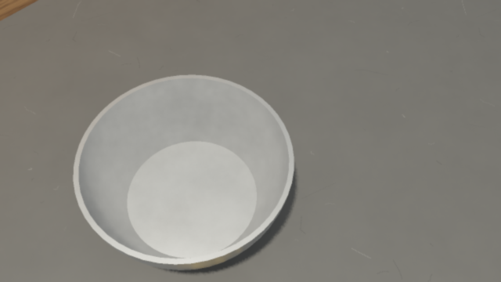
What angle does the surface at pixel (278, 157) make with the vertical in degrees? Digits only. 16
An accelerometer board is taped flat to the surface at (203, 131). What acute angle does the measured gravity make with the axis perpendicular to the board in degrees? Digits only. 61
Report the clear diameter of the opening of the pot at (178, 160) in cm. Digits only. 18.0
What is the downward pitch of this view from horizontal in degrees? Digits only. 57
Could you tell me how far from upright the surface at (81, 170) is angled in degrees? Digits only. 8
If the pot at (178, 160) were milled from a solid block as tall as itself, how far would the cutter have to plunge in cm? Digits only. 7.3
